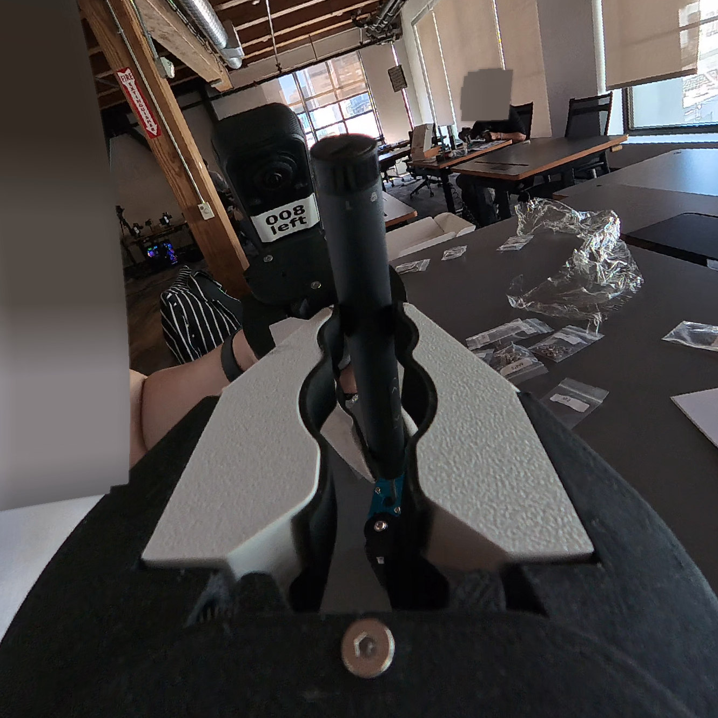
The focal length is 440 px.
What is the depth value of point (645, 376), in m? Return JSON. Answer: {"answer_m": 0.344}
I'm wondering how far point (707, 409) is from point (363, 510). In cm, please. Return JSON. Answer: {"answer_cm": 25.4}
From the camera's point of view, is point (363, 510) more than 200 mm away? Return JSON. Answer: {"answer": true}
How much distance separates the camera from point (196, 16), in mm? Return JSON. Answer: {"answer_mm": 4477}
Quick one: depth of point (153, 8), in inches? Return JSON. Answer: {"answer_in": 156.1}
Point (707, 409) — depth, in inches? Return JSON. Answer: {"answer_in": 11.7}
